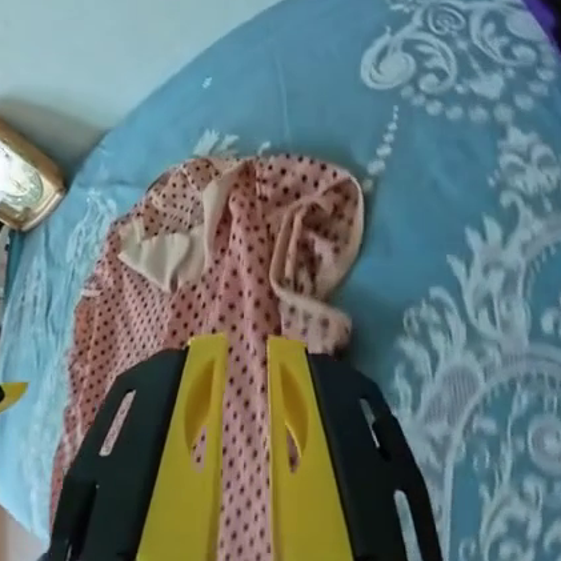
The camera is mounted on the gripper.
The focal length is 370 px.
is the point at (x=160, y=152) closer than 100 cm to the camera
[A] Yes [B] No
[A]
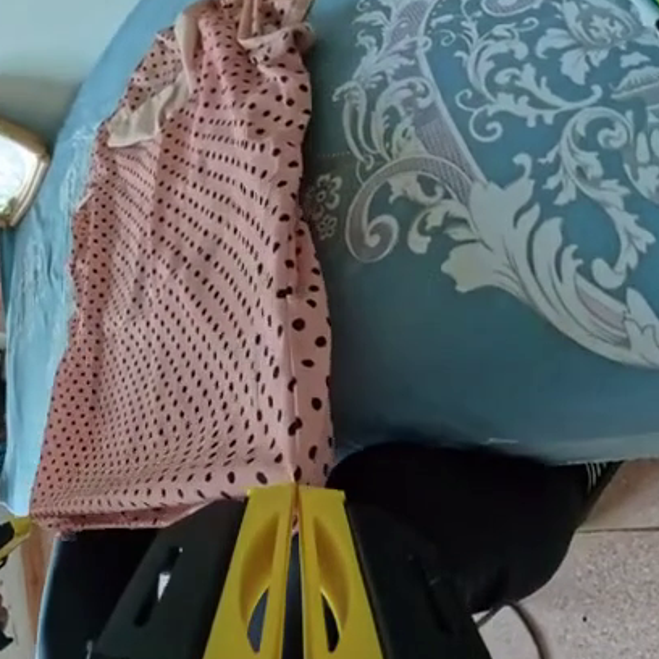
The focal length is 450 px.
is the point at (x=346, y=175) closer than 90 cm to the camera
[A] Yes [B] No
[A]
